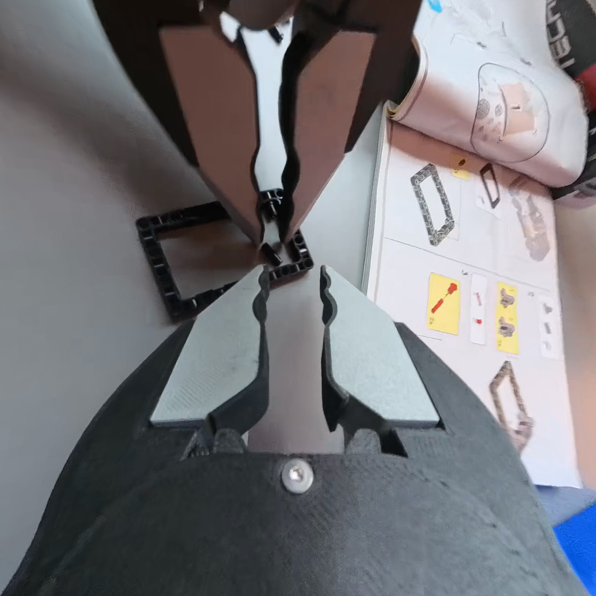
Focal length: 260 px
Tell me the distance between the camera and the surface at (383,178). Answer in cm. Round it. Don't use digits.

twenty centimetres

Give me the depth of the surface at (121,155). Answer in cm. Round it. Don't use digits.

fifteen centimetres

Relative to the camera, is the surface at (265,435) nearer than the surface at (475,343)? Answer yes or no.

yes

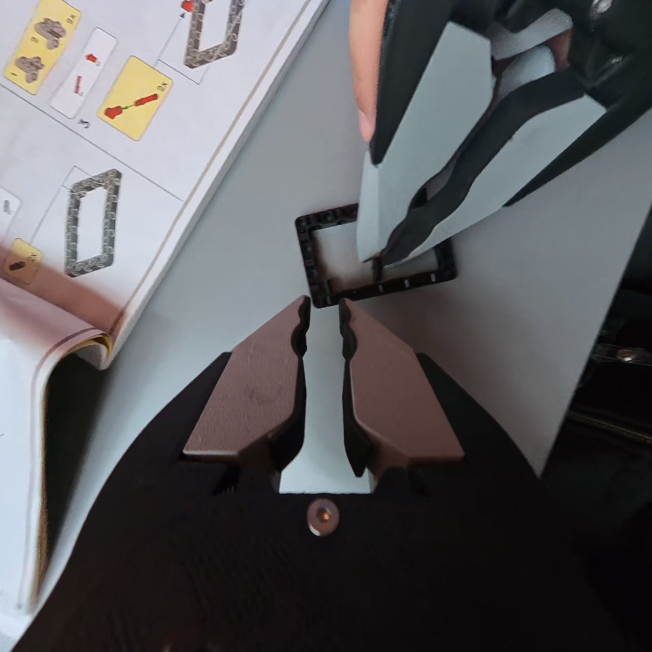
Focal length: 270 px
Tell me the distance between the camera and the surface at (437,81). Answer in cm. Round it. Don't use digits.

eight centimetres

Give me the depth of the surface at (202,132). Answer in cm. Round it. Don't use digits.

sixteen centimetres

